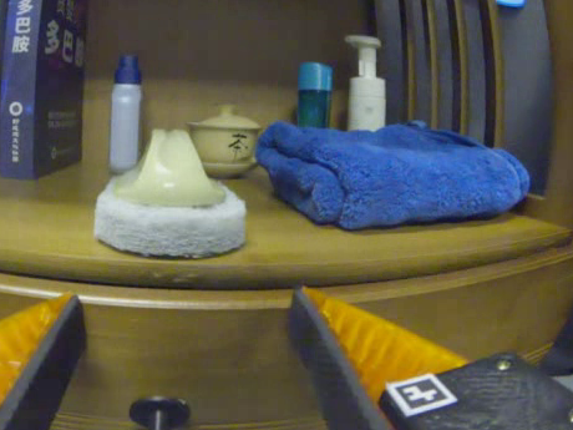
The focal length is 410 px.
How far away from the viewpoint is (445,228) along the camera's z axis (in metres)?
0.254

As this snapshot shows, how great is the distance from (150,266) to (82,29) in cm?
41.3

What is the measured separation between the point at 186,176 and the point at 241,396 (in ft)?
0.402

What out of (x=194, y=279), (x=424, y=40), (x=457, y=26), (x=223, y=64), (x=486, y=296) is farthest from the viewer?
(x=223, y=64)

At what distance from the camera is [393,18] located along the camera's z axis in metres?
0.482

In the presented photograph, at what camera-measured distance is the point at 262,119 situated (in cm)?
51.4

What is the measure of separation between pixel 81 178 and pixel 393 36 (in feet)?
1.421

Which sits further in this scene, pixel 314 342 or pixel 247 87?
pixel 247 87

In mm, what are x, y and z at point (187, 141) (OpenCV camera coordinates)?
(-50, -42, 198)

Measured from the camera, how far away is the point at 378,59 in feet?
1.576

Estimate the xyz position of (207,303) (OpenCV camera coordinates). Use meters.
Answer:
(-0.030, 0.041, 0.157)

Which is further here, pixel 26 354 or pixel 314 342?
pixel 314 342

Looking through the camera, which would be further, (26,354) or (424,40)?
(424,40)

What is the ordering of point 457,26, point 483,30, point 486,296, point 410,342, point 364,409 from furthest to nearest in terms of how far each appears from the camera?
point 457,26
point 483,30
point 486,296
point 410,342
point 364,409

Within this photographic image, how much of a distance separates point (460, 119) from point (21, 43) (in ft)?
1.379

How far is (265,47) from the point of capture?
19.29 inches

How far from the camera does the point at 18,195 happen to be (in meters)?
0.248

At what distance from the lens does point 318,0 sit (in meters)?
0.488

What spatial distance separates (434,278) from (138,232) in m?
0.146

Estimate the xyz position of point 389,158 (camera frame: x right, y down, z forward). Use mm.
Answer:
(64, -37, 244)

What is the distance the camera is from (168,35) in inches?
17.86

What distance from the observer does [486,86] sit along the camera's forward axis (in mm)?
318

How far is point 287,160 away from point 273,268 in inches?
5.78
